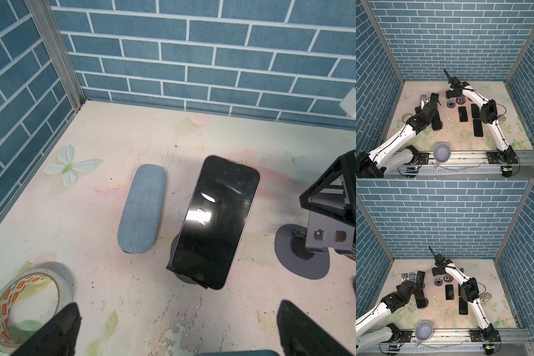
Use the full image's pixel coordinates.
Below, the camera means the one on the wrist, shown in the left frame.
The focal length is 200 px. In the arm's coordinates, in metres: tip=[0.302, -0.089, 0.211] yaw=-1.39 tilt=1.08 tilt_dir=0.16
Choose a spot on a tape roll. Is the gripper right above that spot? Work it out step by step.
Tape roll: at (29, 304)
Spot straight below the gripper: (170, 333)
Offset right in the picture ≈ -0.199 m
Offset up in the picture ≈ 0.033 m
Picture right, in the arm's axes = (cos(yaw), sin(yaw)) = (cos(-1.39), sin(-1.39)) = (0.180, -0.984)
Picture up, in the arm's axes = (-sin(yaw), cos(yaw)) = (0.984, 0.180)
Move = offset right × picture right + offset up × picture up = -0.199 × (0.180, -0.984) + 0.033 × (0.984, 0.180) = (-0.003, 0.202) m
New position = tip + move = (0.302, -0.089) + (-0.003, 0.202) = (0.299, 0.113) m
Length of the move = √((-0.003)² + 0.202²) = 0.202 m
Lined up (within 0.02 m)? 0.202 ≥ 0.02, so no
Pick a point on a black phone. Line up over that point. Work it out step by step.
Black phone: at (216, 220)
Spot straight below the gripper: (170, 333)
Offset right in the picture ≈ 0.054 m
Offset up in the picture ≈ 0.103 m
Picture right, in the arm's axes = (cos(yaw), sin(yaw)) = (cos(-1.39), sin(-1.39)) = (0.180, -0.984)
Picture up, in the arm's axes = (-sin(yaw), cos(yaw)) = (0.984, 0.180)
Move = offset right × picture right + offset up × picture up = 0.054 × (0.180, -0.984) + 0.103 × (0.984, 0.180) = (0.111, -0.035) m
New position = tip + move = (0.302, -0.089) + (0.111, -0.035) = (0.413, -0.124) m
Length of the move = √(0.111² + (-0.035)²) = 0.116 m
Lined up to begin with (within 0.02 m)? 0.116 ≥ 0.02, so no
